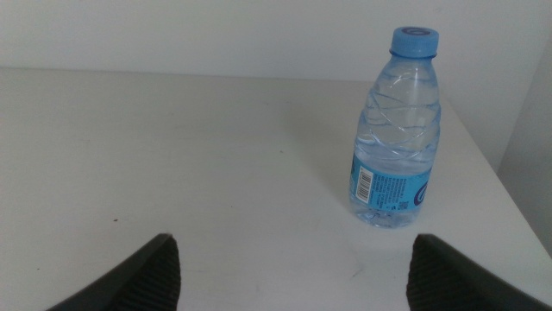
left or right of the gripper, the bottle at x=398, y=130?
right
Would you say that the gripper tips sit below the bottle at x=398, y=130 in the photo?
yes
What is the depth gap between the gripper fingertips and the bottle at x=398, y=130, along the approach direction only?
7.2 inches
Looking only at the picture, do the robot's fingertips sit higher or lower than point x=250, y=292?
higher
